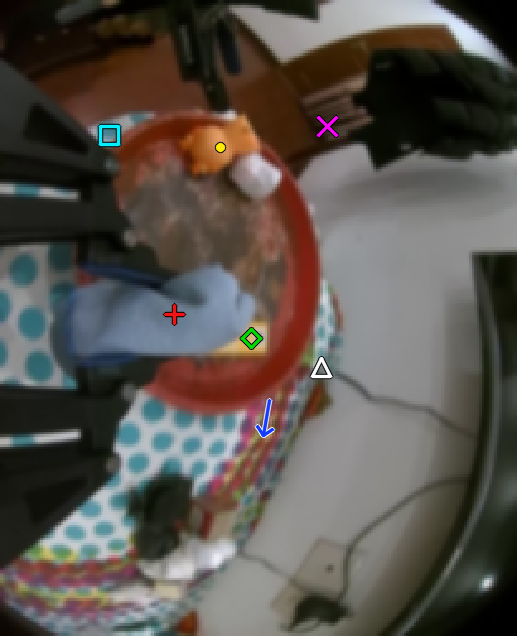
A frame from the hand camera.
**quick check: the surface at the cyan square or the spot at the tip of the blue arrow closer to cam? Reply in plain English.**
Of the spot at the tip of the blue arrow and the surface at the cyan square, the one nearer the lens is the surface at the cyan square.

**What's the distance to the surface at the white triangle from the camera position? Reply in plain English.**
The distance between the camera and the surface at the white triangle comes out to 39.2 centimetres.

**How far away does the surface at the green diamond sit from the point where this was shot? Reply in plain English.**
From where the picture was taken, the surface at the green diamond is about 22.5 centimetres away.

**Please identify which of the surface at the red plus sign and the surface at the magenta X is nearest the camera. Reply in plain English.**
From the camera's viewpoint, the closer of the surface at the red plus sign and the surface at the magenta X is the surface at the red plus sign.

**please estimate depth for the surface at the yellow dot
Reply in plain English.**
The depth at the surface at the yellow dot is 20.5 centimetres.

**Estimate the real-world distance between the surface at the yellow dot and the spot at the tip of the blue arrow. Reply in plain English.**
The direct distance between the surface at the yellow dot and the spot at the tip of the blue arrow works out to 35.9 centimetres.

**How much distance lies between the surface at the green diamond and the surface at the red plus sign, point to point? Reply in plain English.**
The segment joining the surface at the green diamond and the surface at the red plus sign has a length of 13.9 centimetres.

